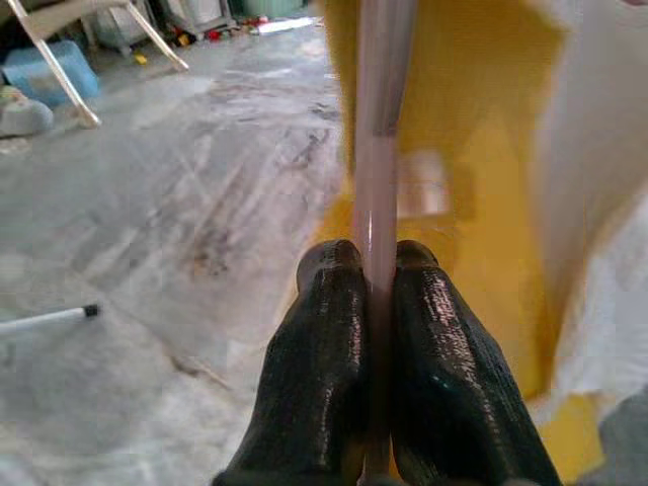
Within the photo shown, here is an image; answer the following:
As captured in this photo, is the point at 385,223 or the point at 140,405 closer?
the point at 385,223

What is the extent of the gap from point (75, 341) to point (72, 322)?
0.181 feet

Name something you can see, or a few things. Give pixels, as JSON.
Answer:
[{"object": "hanger", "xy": [378, 131]}]

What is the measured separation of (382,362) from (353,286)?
1.4 cm

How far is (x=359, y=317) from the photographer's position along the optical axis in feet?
0.224

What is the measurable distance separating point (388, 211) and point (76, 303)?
109.8cm

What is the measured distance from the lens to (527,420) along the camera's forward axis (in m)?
0.056

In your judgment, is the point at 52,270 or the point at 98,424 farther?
the point at 52,270

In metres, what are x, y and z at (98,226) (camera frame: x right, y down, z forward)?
(-0.636, -0.035, 1.155)

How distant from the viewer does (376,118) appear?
3.21 inches

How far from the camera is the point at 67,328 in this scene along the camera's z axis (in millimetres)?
936

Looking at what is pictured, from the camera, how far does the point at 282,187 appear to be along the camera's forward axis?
1.226m

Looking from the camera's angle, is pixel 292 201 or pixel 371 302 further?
pixel 292 201

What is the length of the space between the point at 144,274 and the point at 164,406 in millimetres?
352

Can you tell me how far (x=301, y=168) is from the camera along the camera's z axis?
128.5 centimetres

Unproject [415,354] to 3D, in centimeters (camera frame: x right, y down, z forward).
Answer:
(1.4, 1.7, 6.2)

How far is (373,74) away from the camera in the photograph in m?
0.078

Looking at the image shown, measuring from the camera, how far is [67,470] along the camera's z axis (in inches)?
29.76
